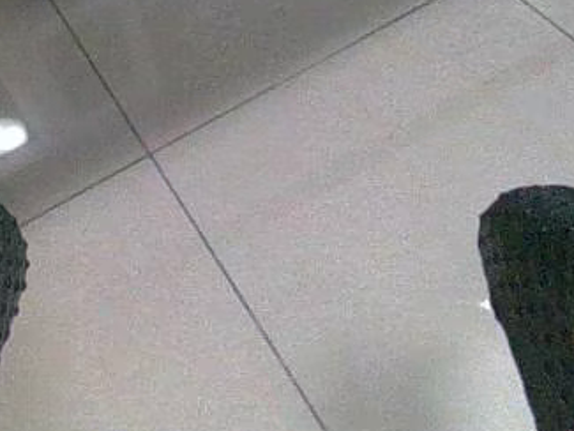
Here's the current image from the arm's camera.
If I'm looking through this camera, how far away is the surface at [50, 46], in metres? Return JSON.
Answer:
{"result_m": 1.014}
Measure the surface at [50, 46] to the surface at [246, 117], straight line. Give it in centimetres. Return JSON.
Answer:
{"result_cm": 33.0}
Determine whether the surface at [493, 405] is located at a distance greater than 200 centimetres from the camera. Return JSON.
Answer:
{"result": false}
